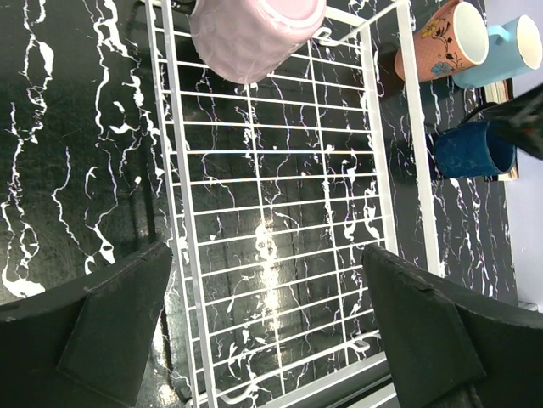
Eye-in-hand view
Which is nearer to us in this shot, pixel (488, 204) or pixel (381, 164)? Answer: pixel (381, 164)
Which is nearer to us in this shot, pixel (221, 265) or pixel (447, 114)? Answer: pixel (221, 265)
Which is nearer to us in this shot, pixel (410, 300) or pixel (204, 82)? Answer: pixel (410, 300)
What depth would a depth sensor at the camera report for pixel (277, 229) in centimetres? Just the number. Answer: 37.8
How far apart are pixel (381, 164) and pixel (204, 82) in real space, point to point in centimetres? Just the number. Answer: 22.3
